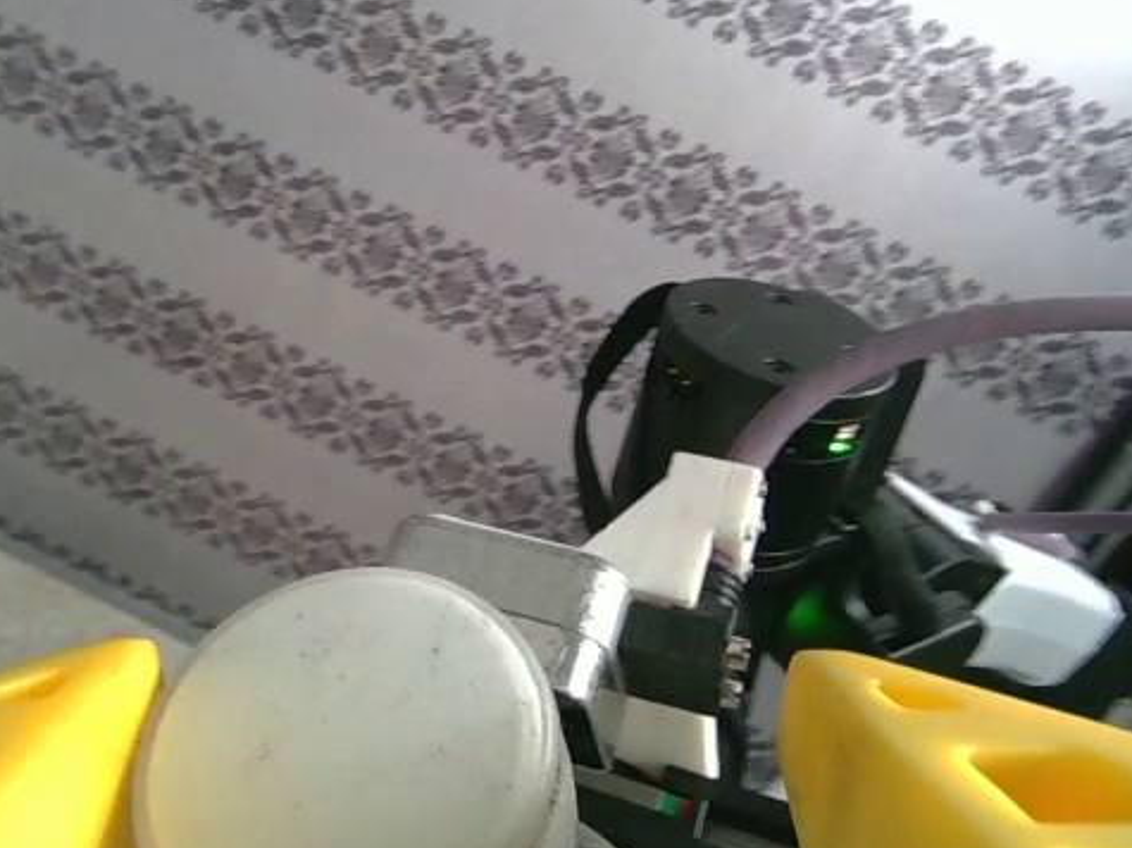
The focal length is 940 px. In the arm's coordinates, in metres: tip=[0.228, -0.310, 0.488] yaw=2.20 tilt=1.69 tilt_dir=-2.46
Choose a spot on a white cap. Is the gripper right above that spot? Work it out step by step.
White cap: pixel (353, 753)
Where the gripper would land: (475, 692)
Gap right in the image ~ -0.011 m
Gap up in the image ~ -0.010 m
Image right, in the arm's axes = (cos(yaw), sin(yaw)) = (cos(2.20), sin(2.20)) = (-0.589, 0.808)
Image up, in the arm's axes = (-sin(yaw), cos(yaw)) = (-0.808, -0.589)
Move = gap right * image right + gap up * image up = -0.011 * (-0.589, 0.808) + (-0.010) * (-0.808, -0.589) = (0.015, -0.003) m
Goal = tip + move = (0.228, -0.310) + (0.015, -0.003) = (0.243, -0.313) m
Distance to move = sqrt(0.015**2 + (-0.003)**2) = 0.015 m
Lined up (within 0.02 m)? 0.015 < 0.02, so yes
